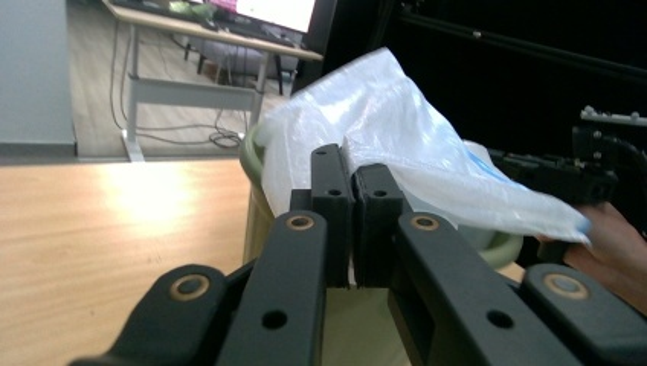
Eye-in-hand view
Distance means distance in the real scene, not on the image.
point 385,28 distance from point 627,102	972 mm
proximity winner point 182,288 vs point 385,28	point 182,288
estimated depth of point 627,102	953 mm
